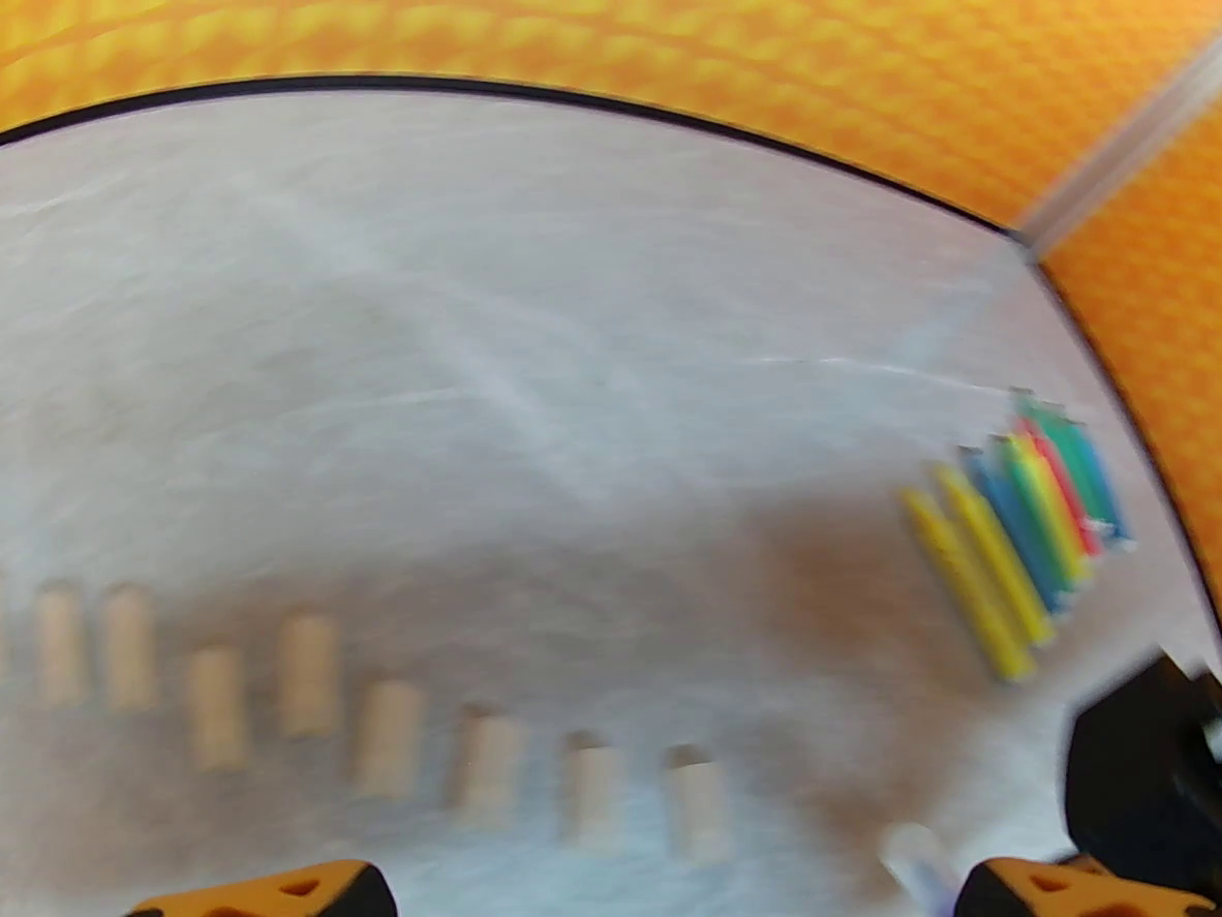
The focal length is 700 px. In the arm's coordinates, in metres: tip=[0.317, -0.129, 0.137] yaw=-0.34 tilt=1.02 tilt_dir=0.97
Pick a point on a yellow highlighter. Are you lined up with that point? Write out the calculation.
Yellow highlighter: pixel (1008, 654)
Where the gripper would land if lowered vertically: (463, 881)
Offset right in the image ≈ 0.267 m
Offset up in the image ≈ 0.105 m
Image right, in the arm's axes = (cos(yaw), sin(yaw)) = (cos(-0.34), sin(-0.34)) = (0.943, -0.333)
Image up, in the arm's axes = (-sin(yaw), cos(yaw)) = (0.333, 0.943)
Move = offset right × image right + offset up × image up = 0.267 × (0.943, -0.333) + 0.105 × (0.333, 0.943) = (0.287, 0.010) m
Goal = tip + move = (0.317, -0.129) + (0.287, 0.010) = (0.604, -0.119) m
Distance to move = √(0.287² + 0.010²) = 0.287 m
Lined up (within 0.02 m)? 0.287 ≥ 0.02, so no
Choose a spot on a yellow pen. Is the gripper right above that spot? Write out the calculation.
Yellow pen: pixel (1027, 467)
Where the gripper would land if lowered vertically: (463, 881)
Offset right in the image ≈ 0.335 m
Offset up in the image ≈ 0.243 m
Image right, in the arm's axes = (cos(yaw), sin(yaw)) = (cos(-0.34), sin(-0.34)) = (0.943, -0.333)
Image up, in the arm's axes = (-sin(yaw), cos(yaw)) = (0.333, 0.943)
Move = offset right × image right + offset up × image up = 0.335 × (0.943, -0.333) + 0.243 × (0.333, 0.943) = (0.397, 0.118) m
Goal = tip + move = (0.317, -0.129) + (0.397, 0.118) = (0.714, -0.011) m
Distance to move = √(0.397² + 0.118²) = 0.414 m
Lined up (within 0.02 m)? 0.414 ≥ 0.02, so no
